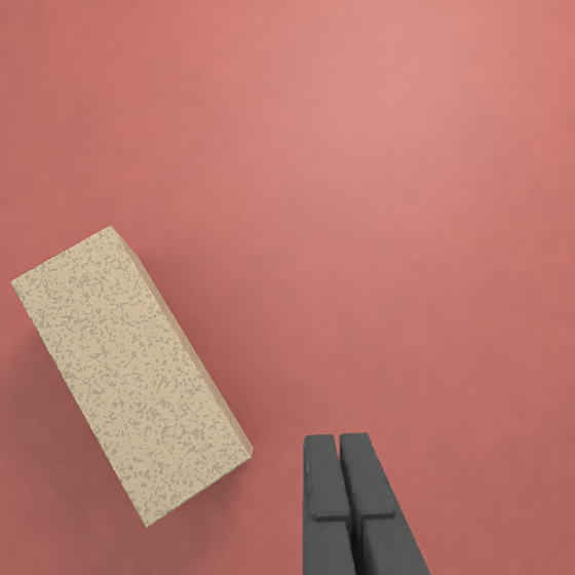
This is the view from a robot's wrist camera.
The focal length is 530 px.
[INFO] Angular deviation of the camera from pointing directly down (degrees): 13 degrees
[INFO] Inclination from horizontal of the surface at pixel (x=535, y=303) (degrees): 0 degrees
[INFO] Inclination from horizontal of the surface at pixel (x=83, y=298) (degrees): 0 degrees
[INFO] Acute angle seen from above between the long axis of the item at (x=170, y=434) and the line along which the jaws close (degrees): 60 degrees
